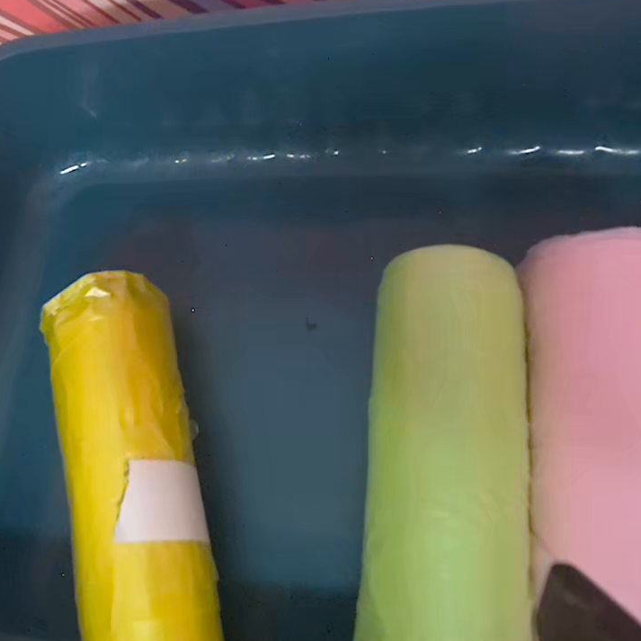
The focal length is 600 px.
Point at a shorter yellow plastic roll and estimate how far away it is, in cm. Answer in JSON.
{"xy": [147, 576], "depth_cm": 19.8}
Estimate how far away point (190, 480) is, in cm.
21.2
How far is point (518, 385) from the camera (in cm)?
19.3
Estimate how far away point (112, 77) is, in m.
0.261
